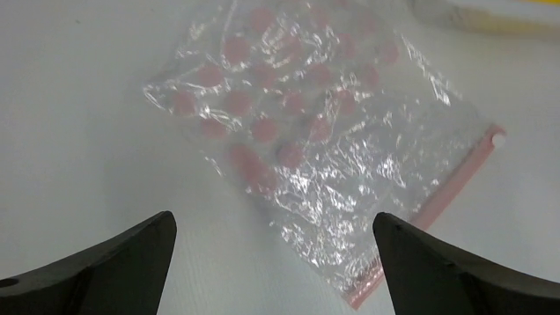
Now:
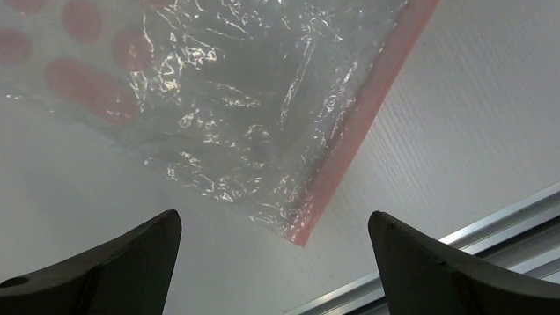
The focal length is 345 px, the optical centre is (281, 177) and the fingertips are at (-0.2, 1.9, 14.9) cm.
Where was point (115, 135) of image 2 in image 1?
[256, 200]
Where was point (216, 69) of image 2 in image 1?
[333, 182]
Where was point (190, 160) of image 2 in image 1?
[299, 231]
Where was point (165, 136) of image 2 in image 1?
[288, 212]
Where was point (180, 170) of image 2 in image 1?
[291, 235]
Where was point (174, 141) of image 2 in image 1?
[292, 216]
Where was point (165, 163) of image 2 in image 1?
[282, 227]
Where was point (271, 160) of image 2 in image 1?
[349, 246]
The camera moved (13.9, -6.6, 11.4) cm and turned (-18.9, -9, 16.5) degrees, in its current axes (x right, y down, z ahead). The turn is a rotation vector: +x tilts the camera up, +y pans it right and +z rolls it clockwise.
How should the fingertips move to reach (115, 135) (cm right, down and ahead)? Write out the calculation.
Same point in image 1: (256, 200)
Lens distortion: small
Corrected for the turn = (256, 200) rotated by (18.9, 9, -16.5) degrees = (301, 84)
Shift in x = 301 - 115 = 186 px
Pixels from centre = 301 - 281 = 20 px
Depth = (focal length * move right - pixels from centre * move ahead) / shift = (345 * 13.9 - 20 * 11.4) / 186 = (4795.5 - 228) / 186 = 4567.5 / 186 = 24.6 cm
Right of the camera = (x - centre x) * depth / focal length = (115 - 281) * 24.6 / 345 = -11.8 cm
Down from the camera = (y - centre y) * depth / focal length = (135 - 177) * 24.6 / 345 = -3.0 cm
From the fingertips = (right, down, depth) - fingertips = (-11.8, -3.0, 24.6) - (-0.2, 1.9, 14.9) = (-11.6, -4.9, 9.7) cm
Would the fingertips close on that exact spot? no
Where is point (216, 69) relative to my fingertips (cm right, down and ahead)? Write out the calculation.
Same point in image 1: (333, 182)
Lens distortion: small
Corrected for the turn = (333, 182) rotated by (18.9, 9, -16.5) degrees = (377, 38)
Shift in x = 377 - 216 = 161 px
Pixels from centre = 377 - 281 = 96 px
Depth = (focal length * move right - pixels from centre * move ahead) / shift = (345 * 13.9 - 96 * 11.4) / 161 = (4795.5 - 1094.4) / 161 = 3701.1 / 161 = 23.0 cm
Right of the camera = (x - centre x) * depth / focal length = (216 - 281) * 23.0 / 345 = -4.3 cm
Down from the camera = (y - centre y) * depth / focal length = (69 - 177) * 23.0 / 345 = -7.2 cm
From the fingertips = (right, down, depth) - fingertips = (-4.3, -7.2, 23.0) - (-0.2, 1.9, 14.9) = (-4.1, -9.1, 8.1) cm
Would the fingertips close on that exact spot? no
